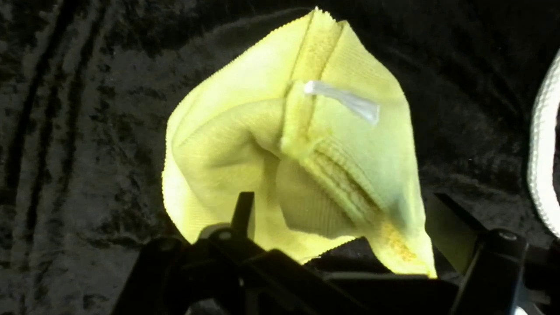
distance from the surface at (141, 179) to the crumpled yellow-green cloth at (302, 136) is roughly 12.7 cm
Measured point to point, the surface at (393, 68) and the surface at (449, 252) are 12.2 cm apart.
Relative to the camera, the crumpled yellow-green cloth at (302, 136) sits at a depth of 14.1 cm.
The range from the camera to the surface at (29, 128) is 19.7 cm.
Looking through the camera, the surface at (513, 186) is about 23.8 cm away.
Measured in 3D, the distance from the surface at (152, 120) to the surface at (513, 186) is 26.0 cm.
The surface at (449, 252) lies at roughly 14.0 cm from the camera.
